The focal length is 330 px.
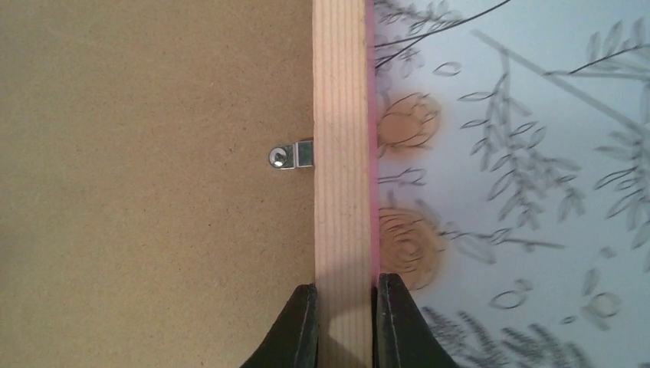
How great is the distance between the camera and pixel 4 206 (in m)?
0.144

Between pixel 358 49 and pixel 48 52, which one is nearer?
pixel 358 49

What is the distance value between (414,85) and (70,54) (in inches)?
5.29

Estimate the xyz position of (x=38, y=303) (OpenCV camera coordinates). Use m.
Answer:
(-0.124, 0.050, 0.140)

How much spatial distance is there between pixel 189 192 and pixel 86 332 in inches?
3.04

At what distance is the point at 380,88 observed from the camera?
4.20 inches

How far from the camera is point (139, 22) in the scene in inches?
4.83

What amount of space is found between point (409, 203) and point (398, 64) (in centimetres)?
4.5

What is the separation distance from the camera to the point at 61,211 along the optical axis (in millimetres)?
135

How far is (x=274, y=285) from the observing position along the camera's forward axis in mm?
108

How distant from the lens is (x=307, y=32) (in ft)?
0.349

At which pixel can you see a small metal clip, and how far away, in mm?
(290, 157), 104 mm

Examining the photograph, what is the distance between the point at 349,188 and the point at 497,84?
2.17 inches

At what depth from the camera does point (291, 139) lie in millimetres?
105

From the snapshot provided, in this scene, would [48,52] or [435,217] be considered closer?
[435,217]

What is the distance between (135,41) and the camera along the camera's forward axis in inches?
4.83

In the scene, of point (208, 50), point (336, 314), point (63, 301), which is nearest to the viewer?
point (336, 314)

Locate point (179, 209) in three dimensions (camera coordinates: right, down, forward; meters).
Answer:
(-0.053, 0.008, 0.118)
